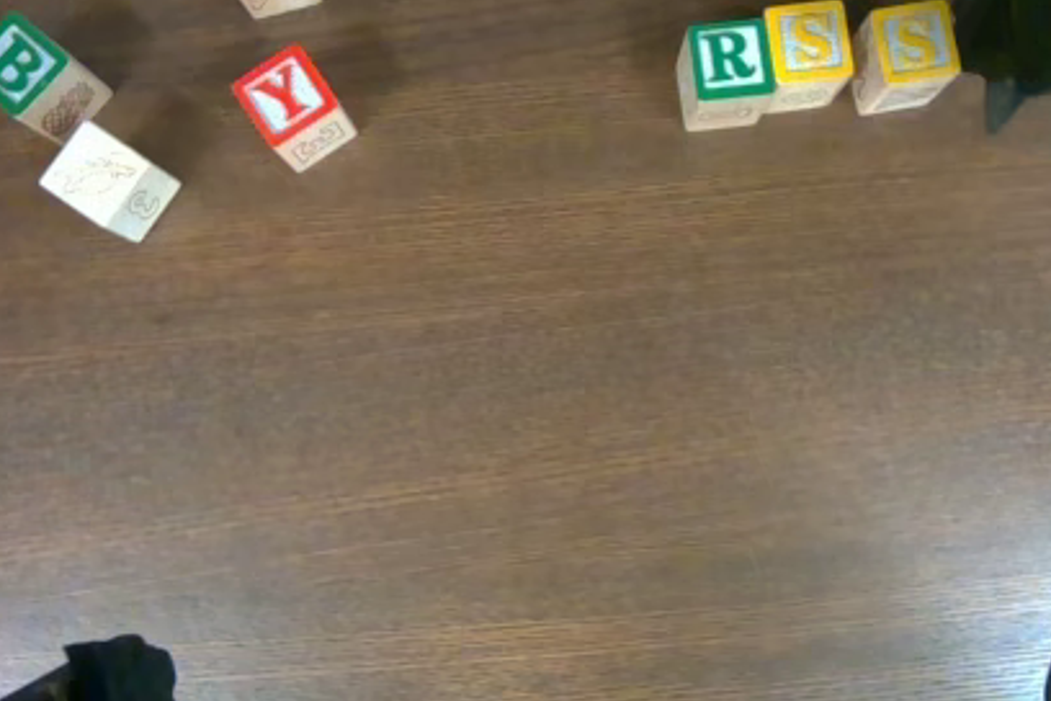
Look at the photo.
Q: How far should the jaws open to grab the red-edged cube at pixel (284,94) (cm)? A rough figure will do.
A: 3cm.
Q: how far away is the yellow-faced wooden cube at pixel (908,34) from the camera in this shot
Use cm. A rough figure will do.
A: 31cm.
